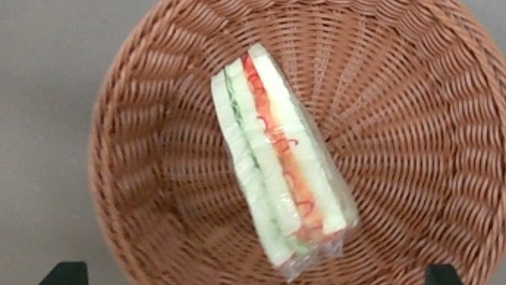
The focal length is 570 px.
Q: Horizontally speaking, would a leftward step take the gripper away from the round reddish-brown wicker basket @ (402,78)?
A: Yes
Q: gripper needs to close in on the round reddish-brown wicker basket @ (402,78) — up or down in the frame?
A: Up
